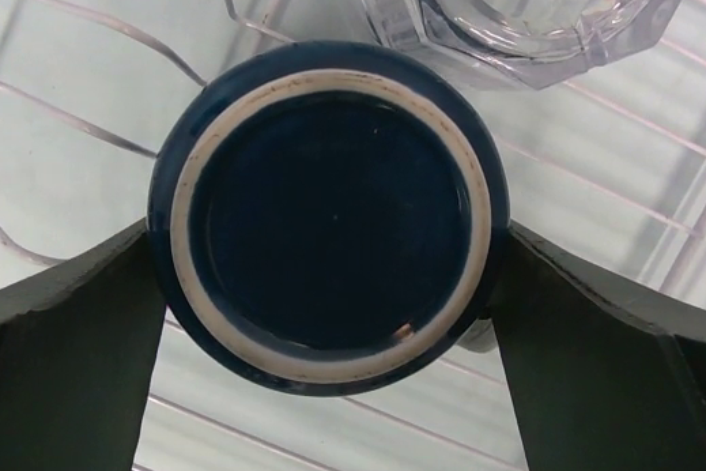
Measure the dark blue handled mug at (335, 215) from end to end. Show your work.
True size ~ 8.0 cm
Endpoints: (155, 255), (503, 179)
Size in pixels = sqrt((503 - 155)**2 + (255 - 179)**2) = 356 px
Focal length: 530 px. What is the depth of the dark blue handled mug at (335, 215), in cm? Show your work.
Depth = focal length * true size / size in pixels = 530 * 8.0 / 356 = 11.9 cm
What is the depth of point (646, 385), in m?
0.068
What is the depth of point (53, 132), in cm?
21.7
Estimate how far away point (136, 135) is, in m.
0.218
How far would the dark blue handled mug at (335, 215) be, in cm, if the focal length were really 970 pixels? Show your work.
Depth = focal length * true size / size in pixels = 970 * 8.0 / 356 = 21.8 cm
